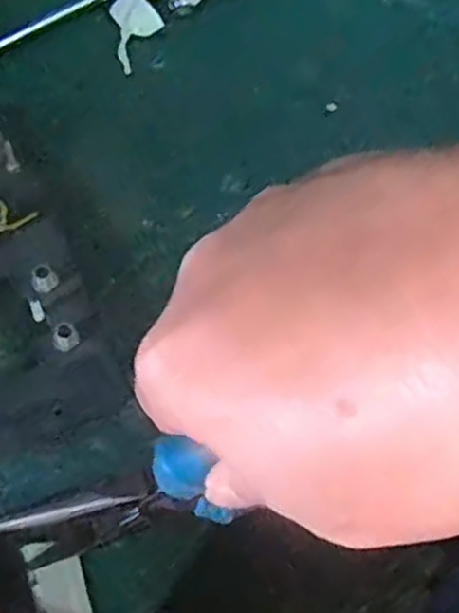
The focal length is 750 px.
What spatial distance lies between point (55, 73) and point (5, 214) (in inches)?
3.54

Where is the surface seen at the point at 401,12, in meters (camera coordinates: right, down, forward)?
(0.087, -0.147, 0.392)

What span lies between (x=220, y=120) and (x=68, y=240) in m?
0.10

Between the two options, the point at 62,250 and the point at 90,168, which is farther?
the point at 90,168

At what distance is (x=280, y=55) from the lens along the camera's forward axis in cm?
37.7

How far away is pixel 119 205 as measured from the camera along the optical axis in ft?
1.11

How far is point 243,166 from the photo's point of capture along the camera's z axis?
1.143 ft

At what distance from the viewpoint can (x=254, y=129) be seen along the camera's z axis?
36.1cm

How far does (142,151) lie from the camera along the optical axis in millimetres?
356

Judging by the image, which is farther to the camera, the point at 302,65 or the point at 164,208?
the point at 302,65

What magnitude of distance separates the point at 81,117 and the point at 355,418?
0.28 metres

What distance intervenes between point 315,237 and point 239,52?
0.27 metres

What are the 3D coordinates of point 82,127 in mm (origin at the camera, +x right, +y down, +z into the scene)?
(-70, -84, 359)

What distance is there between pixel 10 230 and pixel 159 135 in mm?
89

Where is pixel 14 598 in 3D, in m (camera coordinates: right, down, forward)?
(-0.067, 0.091, 0.227)

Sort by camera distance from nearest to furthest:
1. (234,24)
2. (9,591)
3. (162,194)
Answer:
(9,591), (162,194), (234,24)

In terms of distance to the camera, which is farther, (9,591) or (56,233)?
(56,233)

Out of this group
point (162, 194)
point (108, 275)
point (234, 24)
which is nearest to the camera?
point (108, 275)

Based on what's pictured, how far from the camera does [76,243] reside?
31.9cm

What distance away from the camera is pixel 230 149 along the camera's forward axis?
355 mm

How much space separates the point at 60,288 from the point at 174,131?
0.10 meters

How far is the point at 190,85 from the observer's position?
371 mm

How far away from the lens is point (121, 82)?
37.3cm
